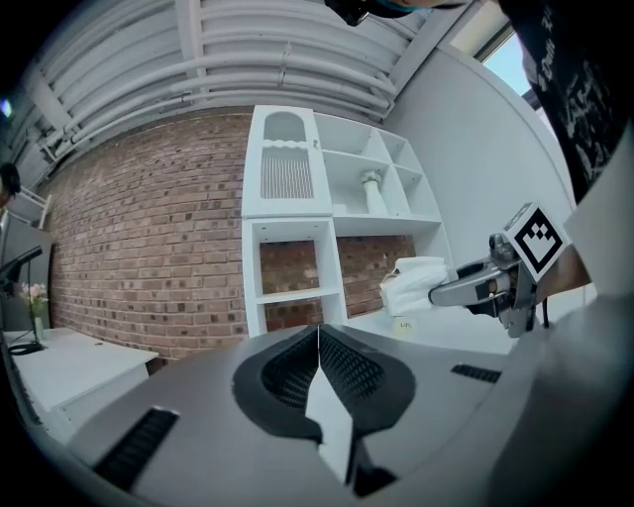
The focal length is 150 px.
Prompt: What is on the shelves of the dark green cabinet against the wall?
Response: The cabinet is white, not dark green, and a white vase-like object stands on one of its shelves.

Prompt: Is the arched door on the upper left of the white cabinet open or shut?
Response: The arched cabinet door is shut.

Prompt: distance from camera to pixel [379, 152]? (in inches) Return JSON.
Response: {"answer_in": 28}

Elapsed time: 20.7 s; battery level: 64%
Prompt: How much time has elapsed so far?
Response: 20.7 s have elapsed.

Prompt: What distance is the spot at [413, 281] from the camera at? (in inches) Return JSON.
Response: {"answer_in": 7}

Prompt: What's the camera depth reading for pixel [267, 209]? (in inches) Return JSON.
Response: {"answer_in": 18}

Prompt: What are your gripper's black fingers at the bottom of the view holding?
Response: Nothing.

